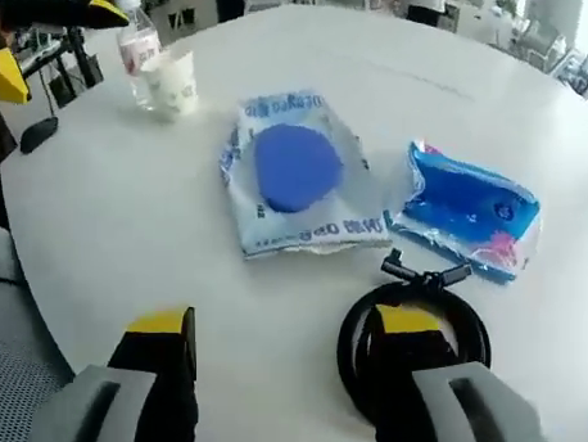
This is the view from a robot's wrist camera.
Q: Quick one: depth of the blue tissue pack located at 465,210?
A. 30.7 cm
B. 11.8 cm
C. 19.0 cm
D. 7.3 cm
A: C
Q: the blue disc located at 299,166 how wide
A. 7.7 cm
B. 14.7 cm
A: A
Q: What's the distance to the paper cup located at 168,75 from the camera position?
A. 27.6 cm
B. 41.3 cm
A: A
